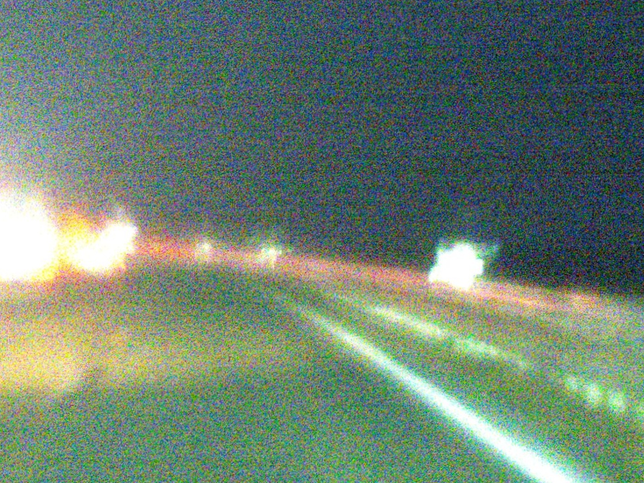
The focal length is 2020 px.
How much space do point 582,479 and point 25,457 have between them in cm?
382

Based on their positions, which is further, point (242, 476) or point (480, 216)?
point (480, 216)

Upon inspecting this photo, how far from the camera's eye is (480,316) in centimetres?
2569

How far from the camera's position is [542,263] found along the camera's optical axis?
2559cm

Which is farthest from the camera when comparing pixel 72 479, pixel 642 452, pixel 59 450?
pixel 59 450

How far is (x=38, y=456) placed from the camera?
14.0 meters

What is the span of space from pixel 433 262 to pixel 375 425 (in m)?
9.66

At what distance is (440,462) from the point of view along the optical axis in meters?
14.0

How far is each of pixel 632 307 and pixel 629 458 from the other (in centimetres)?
2066

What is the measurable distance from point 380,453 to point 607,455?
5.54ft

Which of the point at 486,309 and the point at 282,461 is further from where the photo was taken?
the point at 486,309

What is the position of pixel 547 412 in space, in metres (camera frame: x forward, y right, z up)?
(18.77, 2.08, -1.57)

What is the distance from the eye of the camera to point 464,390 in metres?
20.1

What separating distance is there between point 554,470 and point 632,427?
204cm

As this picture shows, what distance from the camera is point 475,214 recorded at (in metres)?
25.8

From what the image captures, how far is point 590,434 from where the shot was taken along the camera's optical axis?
16.4 m

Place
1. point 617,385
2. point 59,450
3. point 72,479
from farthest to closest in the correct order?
point 617,385
point 59,450
point 72,479

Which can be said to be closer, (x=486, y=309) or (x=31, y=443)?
(x=31, y=443)

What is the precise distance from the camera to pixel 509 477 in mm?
13275

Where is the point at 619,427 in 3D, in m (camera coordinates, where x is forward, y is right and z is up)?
(15.49, 2.26, -1.41)

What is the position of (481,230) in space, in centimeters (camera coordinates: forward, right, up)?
(2568, 202, 14)

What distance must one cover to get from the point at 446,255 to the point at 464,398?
6370 millimetres

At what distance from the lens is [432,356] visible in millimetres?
26686
